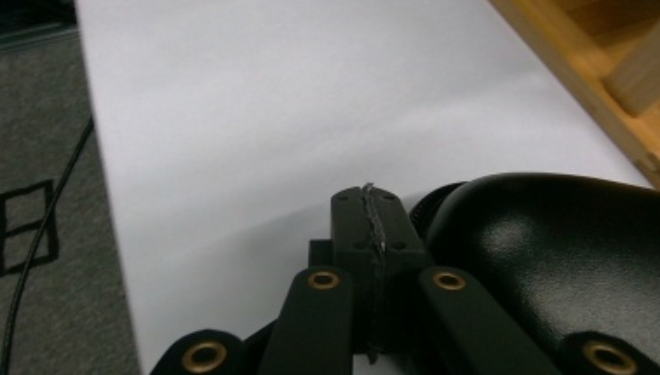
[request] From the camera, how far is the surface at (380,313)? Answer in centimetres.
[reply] 7.9
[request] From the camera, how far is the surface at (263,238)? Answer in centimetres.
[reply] 13.4
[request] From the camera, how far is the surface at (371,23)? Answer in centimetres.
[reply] 18.3
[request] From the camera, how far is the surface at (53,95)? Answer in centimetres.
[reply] 106.8
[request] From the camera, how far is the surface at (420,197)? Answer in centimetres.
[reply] 14.3
